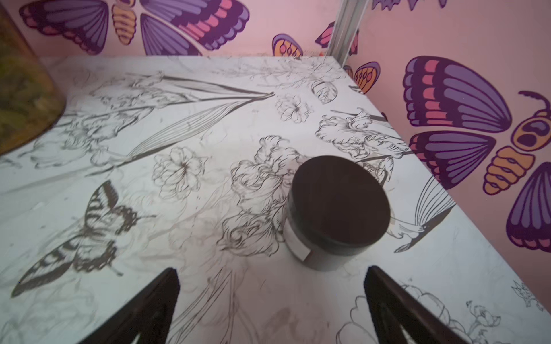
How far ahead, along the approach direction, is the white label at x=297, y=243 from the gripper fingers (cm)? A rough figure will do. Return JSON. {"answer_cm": 4}
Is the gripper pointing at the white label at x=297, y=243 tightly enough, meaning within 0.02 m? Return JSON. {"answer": false}
